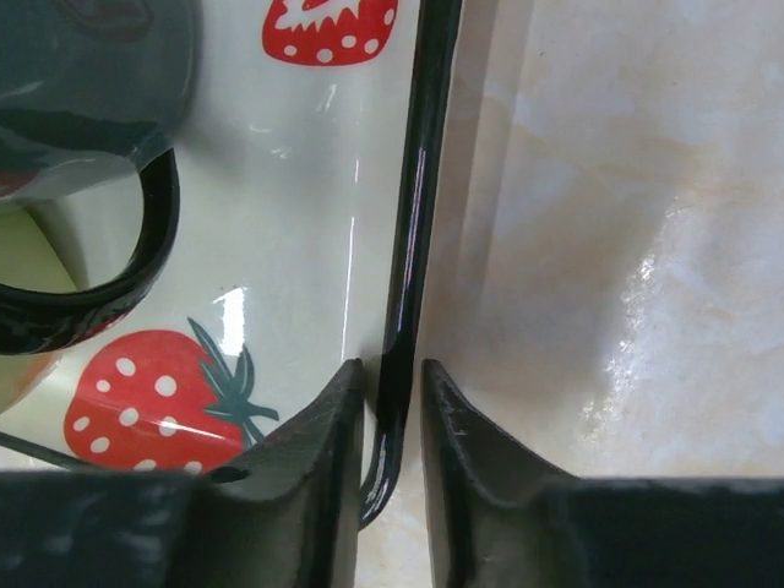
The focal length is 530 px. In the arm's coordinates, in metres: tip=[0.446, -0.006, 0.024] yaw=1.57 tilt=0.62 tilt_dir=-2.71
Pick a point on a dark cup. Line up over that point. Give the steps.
Dark cup: pixel (43, 85)
Going straight down, the gripper lands at: (395, 370)
Gap right in the picture ≈ -0.058 m
Gap up in the picture ≈ 0.073 m
Picture right, in the arm's axes = (cos(yaw), sin(yaw)) = (cos(1.57), sin(1.57)) = (0.001, 1.000)
Picture up, in the arm's axes = (-sin(yaw), cos(yaw)) = (-1.000, 0.001)
Move = gap right × picture right + gap up × picture up = -0.058 × (0.001, 1.000) + 0.073 × (-1.000, 0.001) = (-0.073, -0.058) m
Goal = tip + move = (0.446, -0.006) + (-0.073, -0.058) = (0.373, -0.064) m
Length of the move = √((-0.073)² + (-0.058)²) = 0.093 m
Already lined up (within 0.02 m)? 0.093 ≥ 0.02, so no
